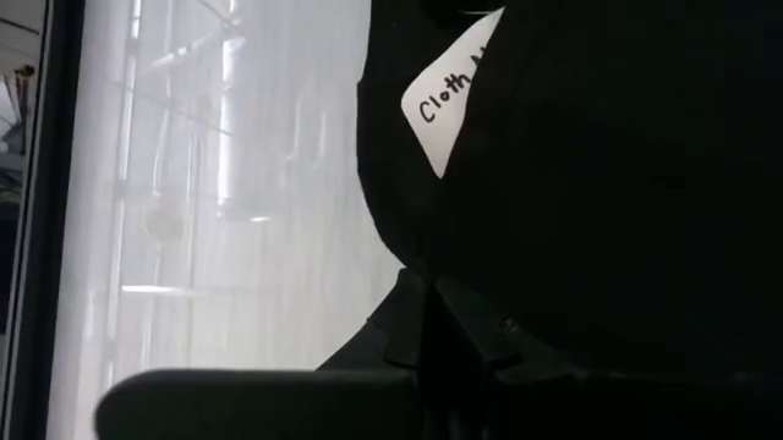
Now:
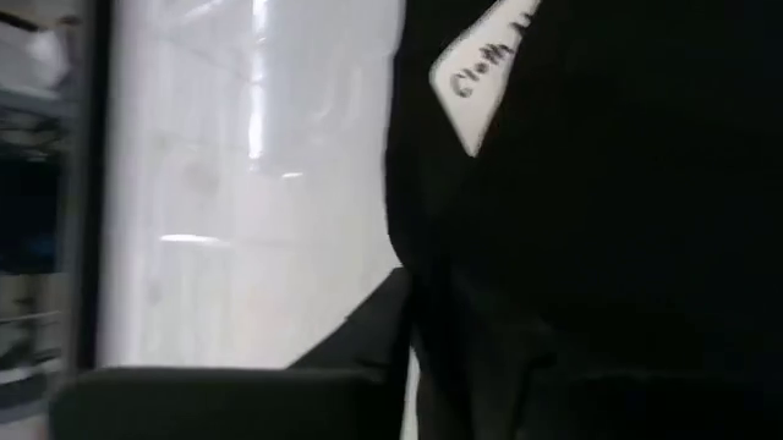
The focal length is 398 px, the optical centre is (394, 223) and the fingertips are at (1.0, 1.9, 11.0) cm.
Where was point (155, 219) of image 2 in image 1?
[116, 269]
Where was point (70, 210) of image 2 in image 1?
[19, 263]
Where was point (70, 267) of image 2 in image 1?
[15, 325]
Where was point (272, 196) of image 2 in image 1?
[240, 241]
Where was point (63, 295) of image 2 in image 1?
[5, 359]
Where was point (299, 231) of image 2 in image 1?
[267, 277]
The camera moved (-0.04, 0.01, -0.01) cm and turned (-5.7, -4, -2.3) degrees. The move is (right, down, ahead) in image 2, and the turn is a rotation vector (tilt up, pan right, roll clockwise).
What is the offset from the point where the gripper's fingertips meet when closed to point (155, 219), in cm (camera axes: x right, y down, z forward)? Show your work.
In image 1: (116, 269)
Lens distortion: small
Corrected for the turn = (116, 269) rotated by (5.7, 4, 2.3) degrees = (156, 218)
Disparity in x = 156 - 155 = 1 px, too small to triangulate
Depth ~ 22.7 cm
Right of the camera ~ -13.8 cm
Down from the camera ~ -0.3 cm
From the fingertips = (right, down, depth) - fingertips = (-13.8, -0.3, 22.7) - (1.0, 1.9, 11.0) = (-14.8, -2.2, 11.7) cm
Is that point where the fingertips would close? no
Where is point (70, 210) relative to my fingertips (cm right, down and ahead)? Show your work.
In image 1: (19, 263)
Lens distortion: small
Corrected for the turn = (19, 263) rotated by (5.7, 4, 2.3) degrees = (69, 208)
Disparity in y = 208 - 210 = -2 px, too small to triangulate
Depth ~ 25.2 cm
Right of the camera ~ -20.9 cm
Down from the camera ~ -0.8 cm
From the fingertips = (right, down, depth) - fingertips = (-20.9, -0.8, 25.2) - (1.0, 1.9, 11.0) = (-21.9, -2.7, 14.2) cm
Is that point where the fingertips would close? no
